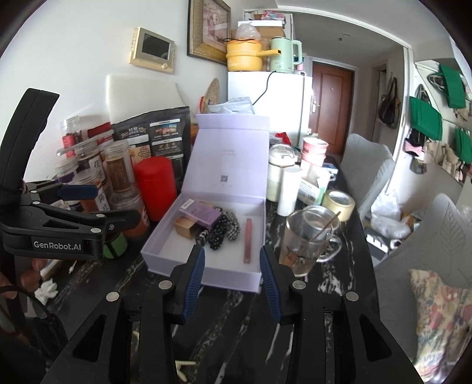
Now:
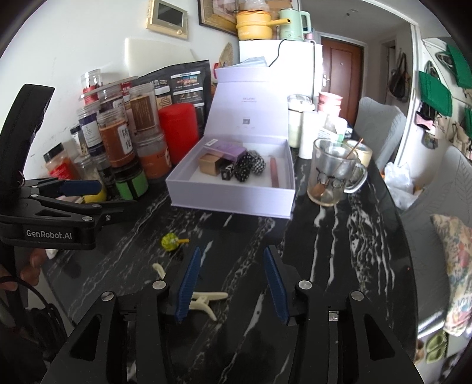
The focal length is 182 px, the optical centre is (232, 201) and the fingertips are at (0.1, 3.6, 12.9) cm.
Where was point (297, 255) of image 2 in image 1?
[259, 329]
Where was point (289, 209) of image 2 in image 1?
[257, 284]
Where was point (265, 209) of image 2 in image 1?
[234, 283]
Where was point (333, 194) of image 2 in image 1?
[305, 262]
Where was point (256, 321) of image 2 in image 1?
[219, 383]
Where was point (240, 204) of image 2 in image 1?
[210, 279]
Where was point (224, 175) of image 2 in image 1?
[198, 242]
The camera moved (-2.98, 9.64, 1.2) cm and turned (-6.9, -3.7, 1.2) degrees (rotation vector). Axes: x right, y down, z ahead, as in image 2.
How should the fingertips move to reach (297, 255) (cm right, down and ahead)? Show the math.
Same point in image 1: (259, 329)
Lens distortion: too large to triangulate
Estimated depth ≈ 24.5 cm
Right of the camera ≈ 9.5 cm
Down from the camera ≈ 7.8 cm
Offset = (right, down, depth) - fingertips = (9.5, 7.8, 24.5) - (0.1, 3.6, 12.9) = (9.4, 4.2, 11.6) cm
Would closing now pinch that exact spot? no
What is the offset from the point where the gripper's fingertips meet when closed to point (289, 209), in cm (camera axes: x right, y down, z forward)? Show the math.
Same point in image 1: (257, 284)
Lens distortion: too large to triangulate
Estimated depth ≈ 29.1 cm
Right of the camera ≈ 9.5 cm
Down from the camera ≈ 1.3 cm
Offset = (right, down, depth) - fingertips = (9.5, 1.3, 29.1) - (0.1, 3.6, 12.9) = (9.4, -2.3, 16.2) cm
Would closing now pinch that exact spot? no
